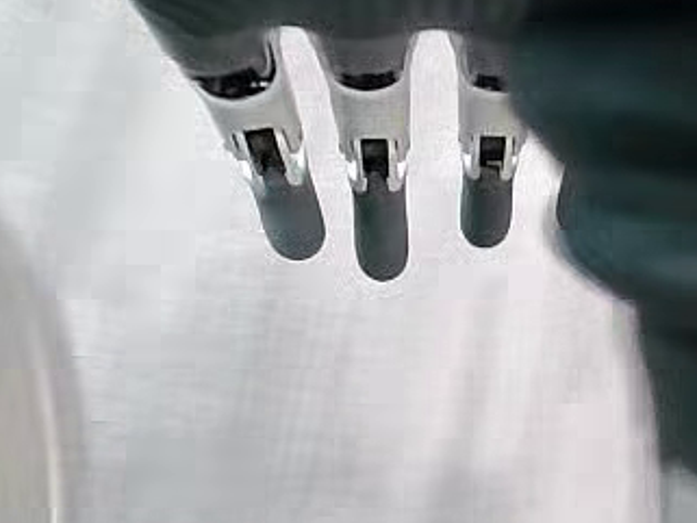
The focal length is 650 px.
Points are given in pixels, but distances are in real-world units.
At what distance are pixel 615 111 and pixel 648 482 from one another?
57.7 centimetres

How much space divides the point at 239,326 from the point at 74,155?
6.11 inches

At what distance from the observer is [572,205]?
0.087m

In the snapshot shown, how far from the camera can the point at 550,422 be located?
1.753 feet

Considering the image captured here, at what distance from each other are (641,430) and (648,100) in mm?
572

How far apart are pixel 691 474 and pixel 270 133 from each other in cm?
14.3

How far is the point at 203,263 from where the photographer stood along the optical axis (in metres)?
0.478

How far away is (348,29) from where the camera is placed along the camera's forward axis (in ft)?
0.309

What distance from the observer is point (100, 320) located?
44.4cm

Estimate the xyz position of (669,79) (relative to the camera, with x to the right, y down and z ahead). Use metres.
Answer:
(0.036, -0.020, 0.073)

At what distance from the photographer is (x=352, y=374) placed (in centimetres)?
48.9

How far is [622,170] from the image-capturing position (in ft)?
0.262

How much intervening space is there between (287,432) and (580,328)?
287mm

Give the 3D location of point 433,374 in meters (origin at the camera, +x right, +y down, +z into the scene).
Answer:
(0.068, 0.091, 0.510)

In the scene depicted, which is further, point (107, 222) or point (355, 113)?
point (107, 222)

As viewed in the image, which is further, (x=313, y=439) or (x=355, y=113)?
(x=313, y=439)

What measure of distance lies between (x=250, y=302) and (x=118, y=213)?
0.104 metres

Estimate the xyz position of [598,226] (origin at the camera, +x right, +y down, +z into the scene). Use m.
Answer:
(0.034, -0.005, 0.087)

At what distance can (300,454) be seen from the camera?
45.7cm

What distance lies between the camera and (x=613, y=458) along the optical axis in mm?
545
